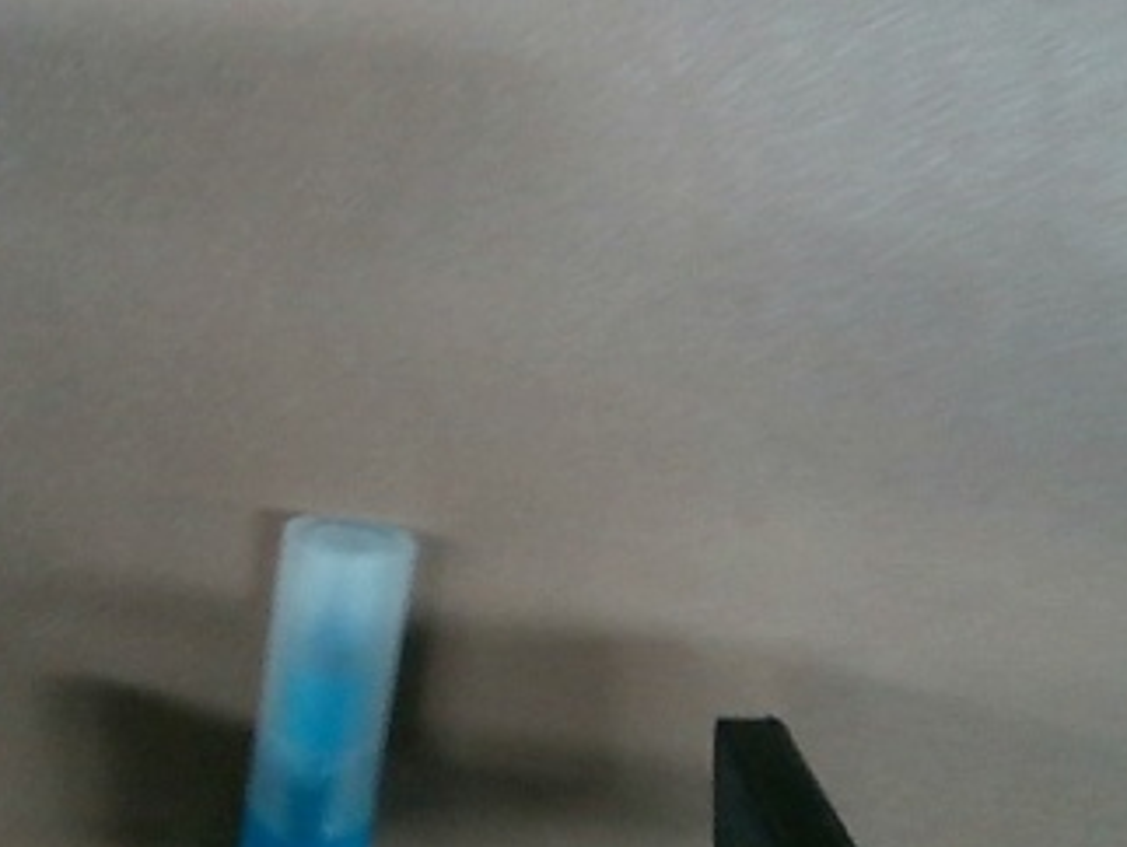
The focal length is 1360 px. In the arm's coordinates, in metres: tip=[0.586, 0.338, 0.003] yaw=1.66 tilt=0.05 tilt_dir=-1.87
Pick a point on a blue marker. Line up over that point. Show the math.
Blue marker: at (348, 572)
Spot straight below the gripper: (318, 747)
Offset right in the picture ≈ 0.004 m
Offset up in the picture ≈ 0.023 m
Picture right, in the arm's axes = (cos(yaw), sin(yaw)) = (cos(1.66), sin(1.66)) = (-0.089, 0.996)
Picture up, in the arm's axes = (-sin(yaw), cos(yaw)) = (-0.996, -0.089)
Move = offset right × picture right + offset up × picture up = 0.004 × (-0.089, 0.996) + 0.023 × (-0.996, -0.089) = (-0.023, 0.002) m
New position = tip + move = (0.586, 0.338) + (-0.023, 0.002) = (0.563, 0.340) m
Length of the move = √((-0.023)² + 0.002²) = 0.023 m
Lined up already (within 0.02 m)? 0.023 ≥ 0.02, so no
